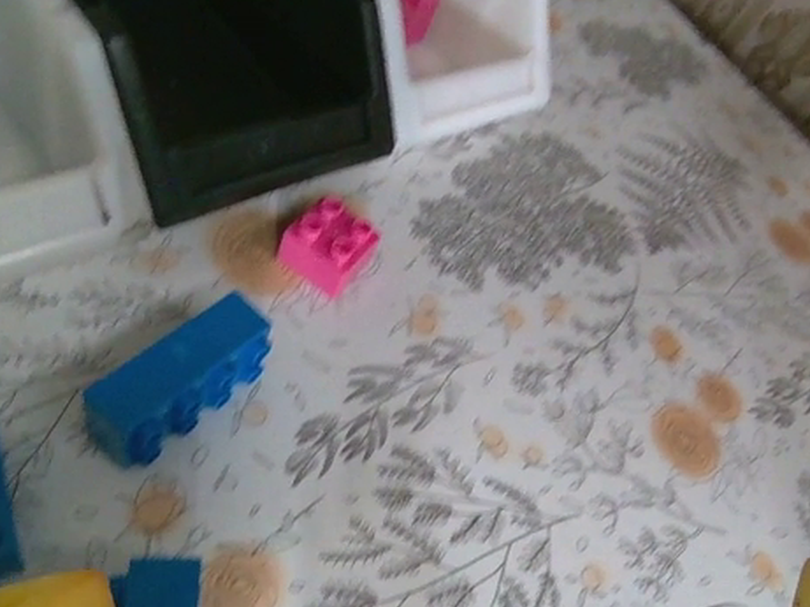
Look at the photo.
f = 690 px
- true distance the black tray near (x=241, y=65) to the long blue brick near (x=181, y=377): 202 mm
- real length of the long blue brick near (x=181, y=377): 68 mm
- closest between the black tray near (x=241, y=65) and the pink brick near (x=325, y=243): The pink brick
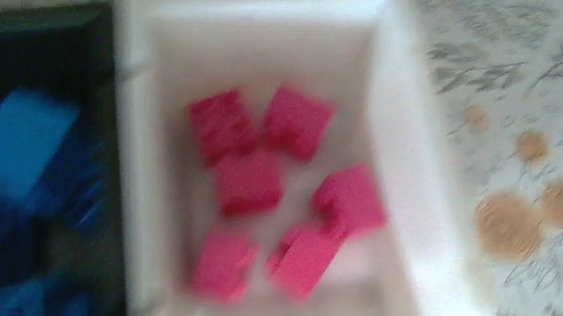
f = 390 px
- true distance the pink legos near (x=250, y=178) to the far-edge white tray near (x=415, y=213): 75 mm
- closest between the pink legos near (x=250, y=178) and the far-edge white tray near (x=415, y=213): The far-edge white tray
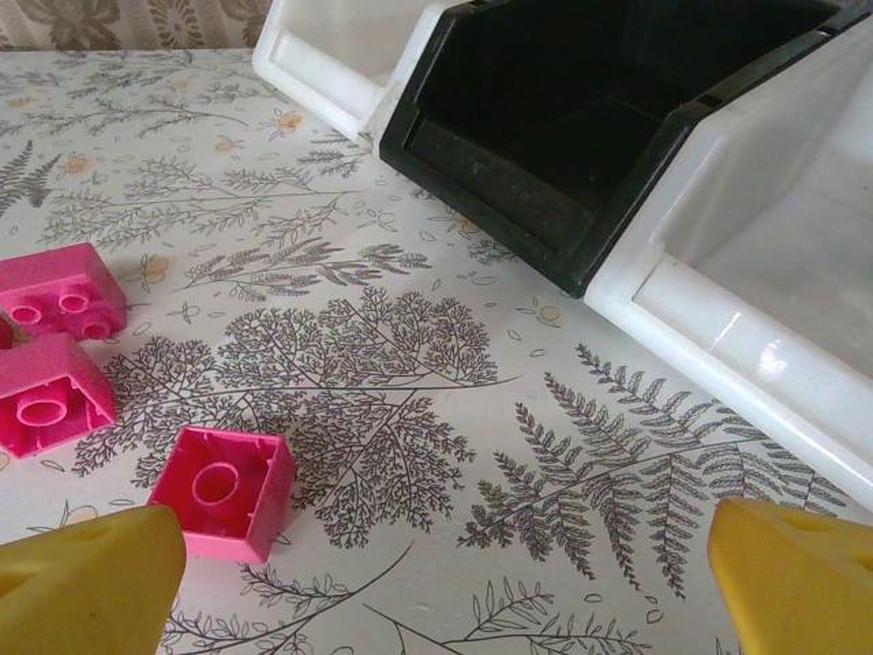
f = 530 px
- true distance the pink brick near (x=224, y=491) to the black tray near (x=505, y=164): 151 mm
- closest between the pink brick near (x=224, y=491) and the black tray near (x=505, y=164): The pink brick
